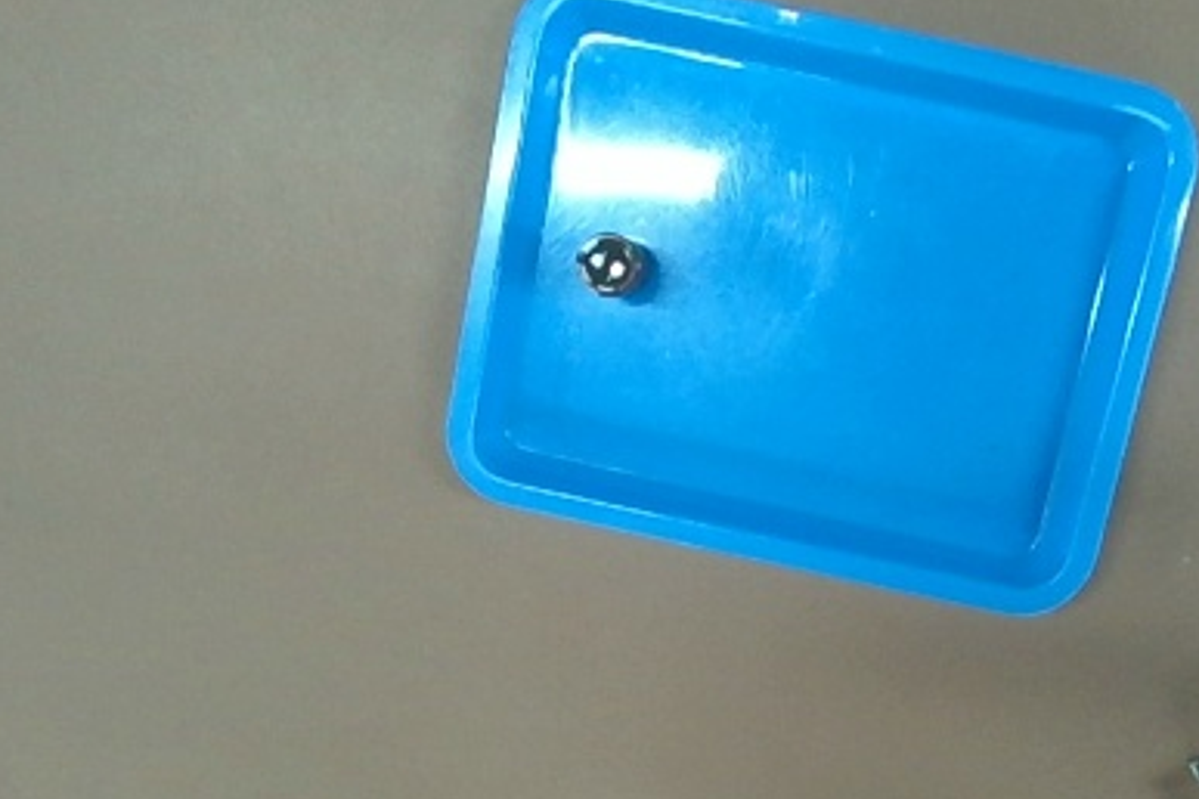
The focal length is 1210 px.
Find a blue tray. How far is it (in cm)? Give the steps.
Location: (869, 363)
Endpoints: (483, 221), (1143, 363)
Apparent size = sqrt((1143 - 483)**2 + (363 - 221)**2) = 675 px
True size ~ 33.1 cm
Distance = focal length * true size / apparent size = 1210 * 33.1 / 675 = 59.3 cm
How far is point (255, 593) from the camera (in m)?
0.652
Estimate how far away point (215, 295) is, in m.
0.626
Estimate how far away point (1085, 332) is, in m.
0.614
